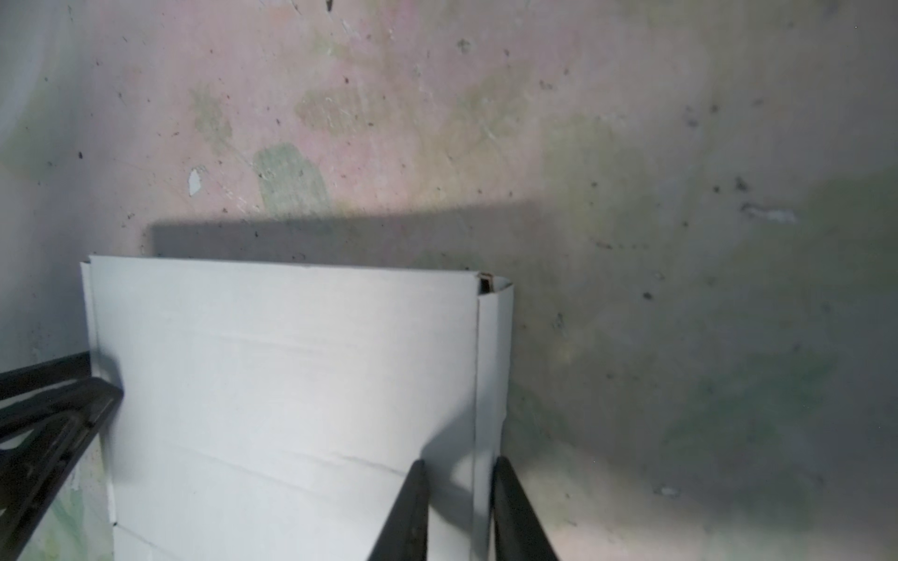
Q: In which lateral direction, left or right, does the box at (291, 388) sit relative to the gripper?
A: Left.
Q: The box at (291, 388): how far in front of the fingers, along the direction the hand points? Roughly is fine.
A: 1 inch.
